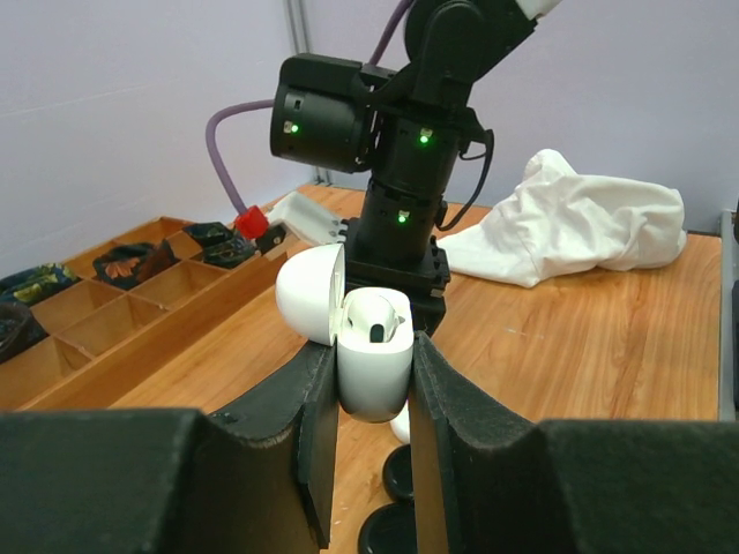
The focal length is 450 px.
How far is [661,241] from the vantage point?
499mm

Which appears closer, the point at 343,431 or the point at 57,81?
the point at 343,431

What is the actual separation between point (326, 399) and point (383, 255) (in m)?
0.236

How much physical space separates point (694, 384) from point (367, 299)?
370 millimetres

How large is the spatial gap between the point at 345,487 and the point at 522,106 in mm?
634

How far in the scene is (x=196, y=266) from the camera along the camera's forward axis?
559 millimetres

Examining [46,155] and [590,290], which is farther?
[46,155]

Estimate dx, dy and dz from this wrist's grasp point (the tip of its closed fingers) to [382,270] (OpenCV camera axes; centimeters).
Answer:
(0.5, -2.6, 17.6)

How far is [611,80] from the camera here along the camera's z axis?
0.633m

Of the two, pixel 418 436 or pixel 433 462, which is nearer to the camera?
pixel 433 462

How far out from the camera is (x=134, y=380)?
1.449 ft

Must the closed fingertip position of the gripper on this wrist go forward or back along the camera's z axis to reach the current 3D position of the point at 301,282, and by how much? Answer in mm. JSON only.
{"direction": "back", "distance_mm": 32}

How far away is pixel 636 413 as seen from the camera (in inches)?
13.96

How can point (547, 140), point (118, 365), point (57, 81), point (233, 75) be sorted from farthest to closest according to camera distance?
point (233, 75) > point (547, 140) > point (57, 81) > point (118, 365)

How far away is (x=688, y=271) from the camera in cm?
51.4

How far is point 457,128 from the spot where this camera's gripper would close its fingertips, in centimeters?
18.4

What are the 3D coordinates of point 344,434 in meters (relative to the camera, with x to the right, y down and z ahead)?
(-0.026, 0.126, 0.369)

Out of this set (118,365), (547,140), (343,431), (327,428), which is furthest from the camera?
(547,140)

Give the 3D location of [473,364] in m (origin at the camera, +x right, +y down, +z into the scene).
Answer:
(0.091, 0.078, 0.423)

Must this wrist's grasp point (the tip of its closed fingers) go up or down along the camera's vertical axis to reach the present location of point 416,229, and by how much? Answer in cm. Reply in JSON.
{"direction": "up", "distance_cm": 5.5}

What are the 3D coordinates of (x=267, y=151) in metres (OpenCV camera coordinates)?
(-0.212, -0.250, 0.872)

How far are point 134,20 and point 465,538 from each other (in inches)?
30.33

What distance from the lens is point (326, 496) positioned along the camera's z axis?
101 mm

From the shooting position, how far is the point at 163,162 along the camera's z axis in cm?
70.3

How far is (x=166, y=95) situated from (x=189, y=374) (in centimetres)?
46.3

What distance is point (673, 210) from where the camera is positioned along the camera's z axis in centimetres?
48.9

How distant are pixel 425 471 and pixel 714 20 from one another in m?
0.711
